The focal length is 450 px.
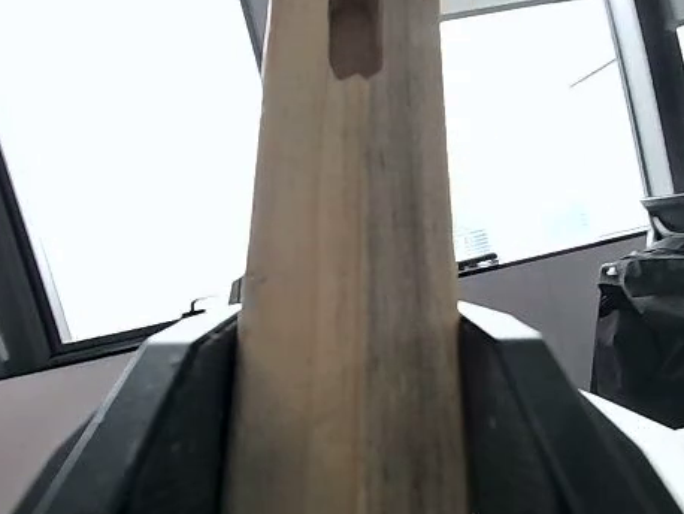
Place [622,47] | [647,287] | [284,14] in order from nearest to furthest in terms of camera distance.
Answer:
1. [284,14]
2. [647,287]
3. [622,47]

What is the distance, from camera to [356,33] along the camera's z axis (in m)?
0.098

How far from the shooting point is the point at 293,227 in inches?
3.42

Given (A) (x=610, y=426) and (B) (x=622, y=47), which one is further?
(B) (x=622, y=47)

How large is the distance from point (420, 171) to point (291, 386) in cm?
4.8

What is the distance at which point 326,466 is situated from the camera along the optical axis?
0.235 feet

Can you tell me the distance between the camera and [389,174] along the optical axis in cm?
8.9

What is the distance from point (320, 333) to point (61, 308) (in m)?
1.724

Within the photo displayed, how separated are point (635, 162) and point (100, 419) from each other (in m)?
2.149

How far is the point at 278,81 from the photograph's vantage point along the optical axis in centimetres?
9.8

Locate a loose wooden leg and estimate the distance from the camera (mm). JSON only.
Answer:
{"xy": [353, 202], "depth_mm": 87}

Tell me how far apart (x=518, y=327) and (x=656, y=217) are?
3.777 ft

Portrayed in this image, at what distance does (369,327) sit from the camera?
79 mm

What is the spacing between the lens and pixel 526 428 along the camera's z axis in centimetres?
5.8

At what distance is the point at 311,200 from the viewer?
0.088 meters

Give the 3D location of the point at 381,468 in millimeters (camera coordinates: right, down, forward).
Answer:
(6, 35, 72)

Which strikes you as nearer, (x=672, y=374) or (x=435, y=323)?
(x=435, y=323)

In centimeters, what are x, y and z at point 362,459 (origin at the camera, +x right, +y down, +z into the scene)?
(0.3, 3.3, 7.2)
